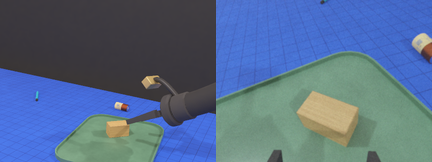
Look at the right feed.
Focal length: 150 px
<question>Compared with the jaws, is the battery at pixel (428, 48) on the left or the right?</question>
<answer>right</answer>
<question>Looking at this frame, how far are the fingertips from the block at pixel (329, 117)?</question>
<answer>56 mm</answer>
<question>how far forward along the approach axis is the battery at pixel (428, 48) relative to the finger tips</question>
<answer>161 mm</answer>
